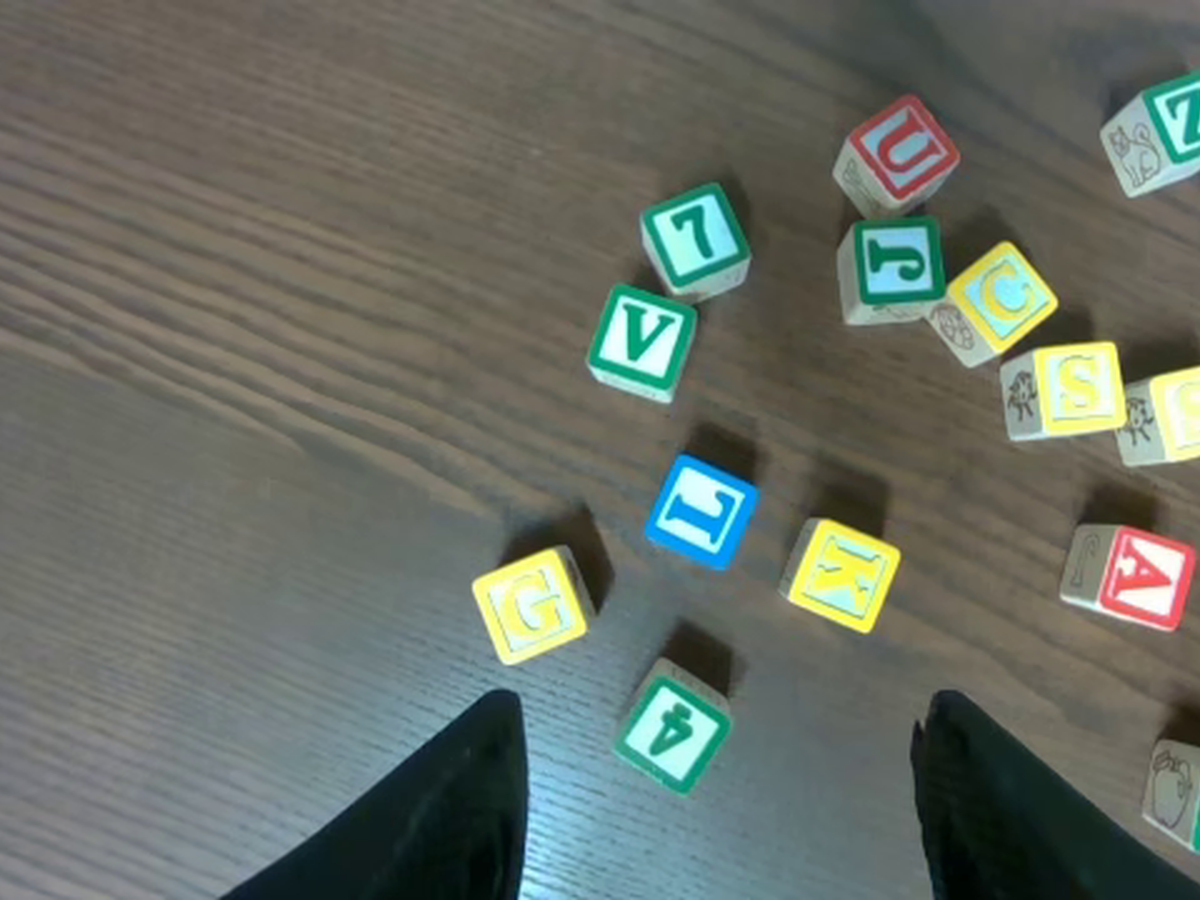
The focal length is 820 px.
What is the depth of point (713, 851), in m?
0.290
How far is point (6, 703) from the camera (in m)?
0.283
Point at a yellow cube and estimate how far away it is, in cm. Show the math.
Position in the image: (841, 563)
Endpoints: (794, 555), (887, 592)
Apparent size = √((887 - 794)² + (592 - 555)²) = 100 px
Actual size ≈ 3.3 cm
Distance = focal length × actual size / apparent size = 820 × 3.3 / 100 = 27.1 cm
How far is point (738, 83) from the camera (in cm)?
31.3
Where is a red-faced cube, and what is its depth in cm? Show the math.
Position in the image: (1128, 566)
Endpoints: (1116, 617), (1141, 530)
Apparent size = √((1141 - 1116)² + (617 - 530)²) = 91 px
Actual size ≈ 3.1 cm
Distance = focal length × actual size / apparent size = 820 × 3.1 / 91 = 27.9 cm
